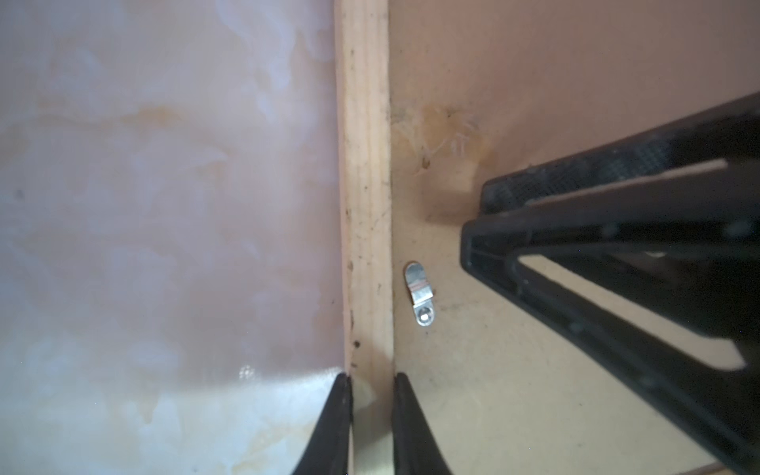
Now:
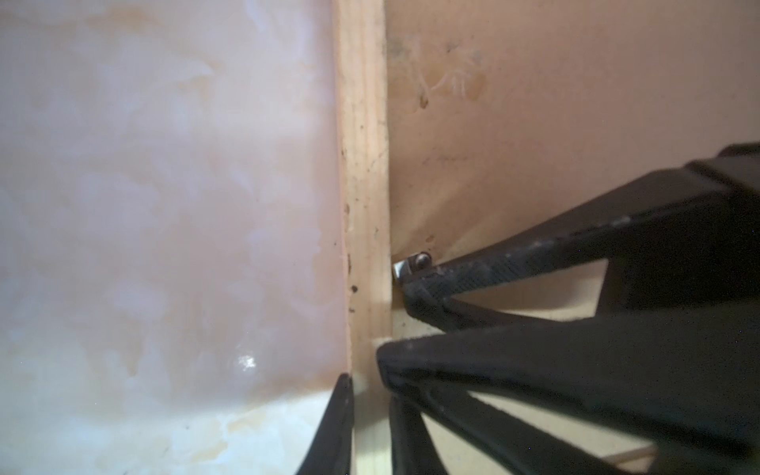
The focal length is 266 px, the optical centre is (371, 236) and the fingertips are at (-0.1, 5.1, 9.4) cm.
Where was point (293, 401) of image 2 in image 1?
[292, 444]
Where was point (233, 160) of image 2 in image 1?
[243, 233]
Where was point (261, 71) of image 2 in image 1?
[270, 156]
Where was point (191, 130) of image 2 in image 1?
[207, 209]
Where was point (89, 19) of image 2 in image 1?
[124, 116]
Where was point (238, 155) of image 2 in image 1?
[248, 229]
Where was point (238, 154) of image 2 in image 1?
[248, 228]
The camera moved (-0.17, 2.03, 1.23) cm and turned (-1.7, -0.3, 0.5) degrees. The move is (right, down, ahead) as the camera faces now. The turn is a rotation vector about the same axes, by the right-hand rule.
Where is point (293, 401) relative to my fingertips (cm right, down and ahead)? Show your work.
Match in image 1: (292, 444)
Lens distortion: small, but non-square pixels can throw off triangulation
Depth by eye ≈ 10.7 cm
Right of the camera ≈ -3.1 cm
Down from the camera ≈ 6.2 cm
From the fingertips = (right, down, depth) − fingertips = (-3.1, 6.2, 10.7) − (-0.1, 5.1, 9.4) = (-3.0, 1.1, 1.3) cm
Would closing now pinch that exact spot? maybe
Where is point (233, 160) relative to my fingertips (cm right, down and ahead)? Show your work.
Match in image 1: (243, 233)
Lens distortion: small
Without the rotation = (243, 233) rotated by (1.7, 0.3, -0.5) degrees = (245, 226)
Disparity in y = 226 − 160 = 66 px
Pixels from centre = 226 − 236 = -10 px
Depth = (focal length × move down − pixels from centre × move ahead) ÷ disparity = (266 × 2.03 − (-10) × 1.23) ÷ 66 = (539.98 − (-12.3)) ÷ 66 = 552.28 ÷ 66 = 8.4 cm
Right of the camera ≈ -4.3 cm
Down from the camera ≈ -2.2 cm
From the fingertips = (right, down, depth) − fingertips = (-4.3, -2.2, 8.4) − (-0.1, 5.1, 9.4) = (-4.2, -7.3, -1.0) cm
Would closing now pinch that exact spot? no
